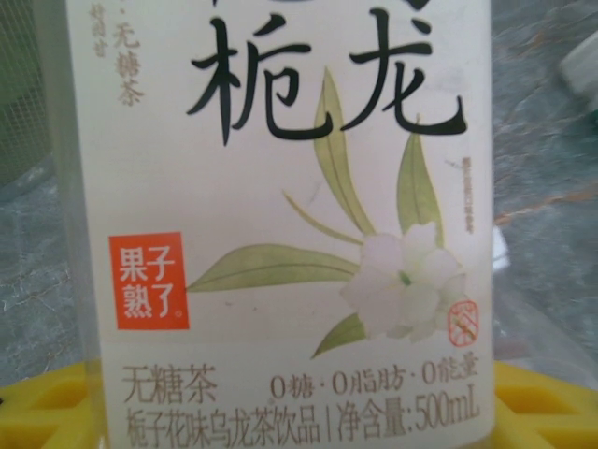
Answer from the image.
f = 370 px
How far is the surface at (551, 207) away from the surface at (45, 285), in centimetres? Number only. 29
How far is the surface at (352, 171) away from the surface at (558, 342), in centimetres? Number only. 20
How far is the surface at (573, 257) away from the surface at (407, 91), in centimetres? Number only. 20
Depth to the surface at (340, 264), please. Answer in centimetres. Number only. 5
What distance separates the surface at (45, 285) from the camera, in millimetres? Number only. 211
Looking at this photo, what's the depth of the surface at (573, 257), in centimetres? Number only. 19
